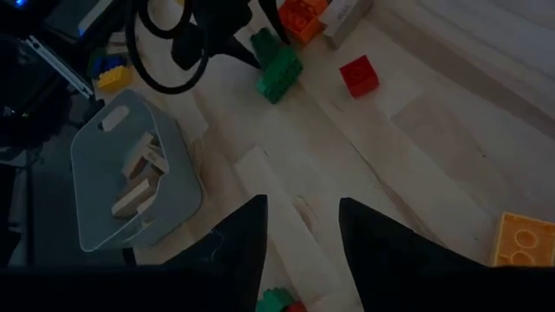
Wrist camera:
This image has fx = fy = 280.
If a gradient fades the image to black at its bottom edge, which of the orange brick at (x=525, y=243) or the small red brick at (x=359, y=74) would be dimmed more? -> The orange brick.
Suppose the gripper picks items starting from the bottom of the frame and working up. Which of the small red brick at (x=359, y=74) or the orange brick at (x=525, y=243) does it pick second? -> The small red brick.
Working leftmost-first in the camera view, which should be grasped before the other, the orange brick at (x=525, y=243) or the small red brick at (x=359, y=74)? -> The small red brick.
Rebuilding this photo as paper cutout layers, should the orange brick at (x=525, y=243) be placed behind the small red brick at (x=359, y=74)? -> No.
